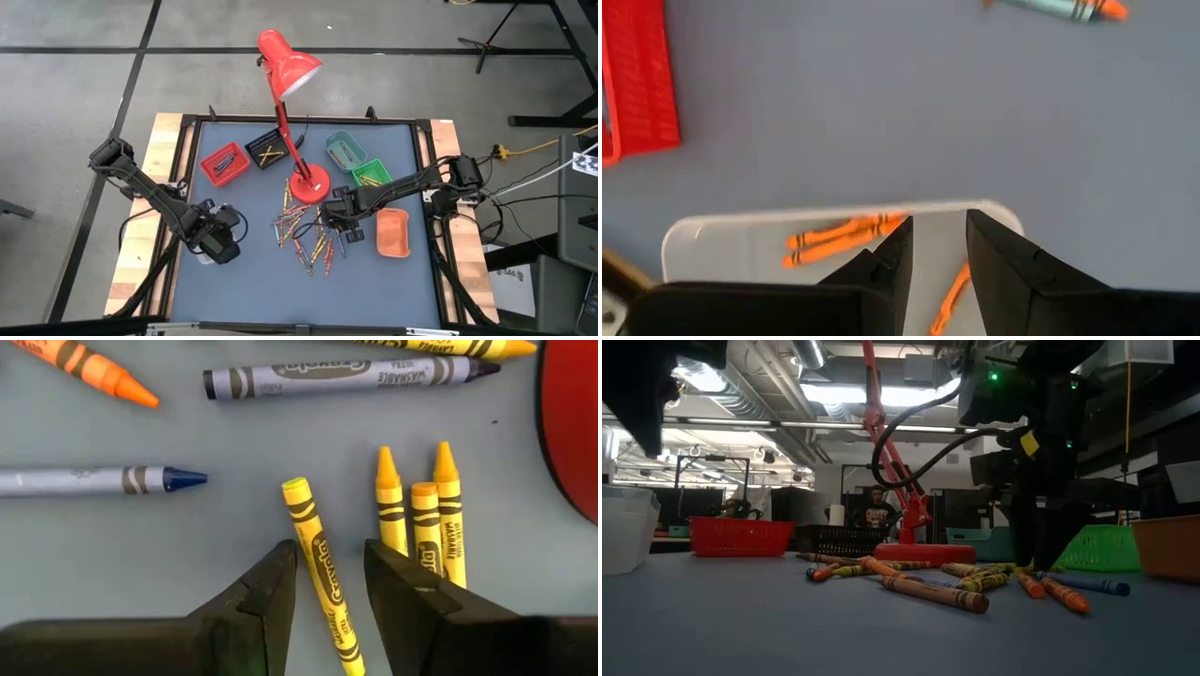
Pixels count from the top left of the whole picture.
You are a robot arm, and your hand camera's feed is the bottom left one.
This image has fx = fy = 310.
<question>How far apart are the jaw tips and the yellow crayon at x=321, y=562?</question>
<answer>0.7 cm</answer>
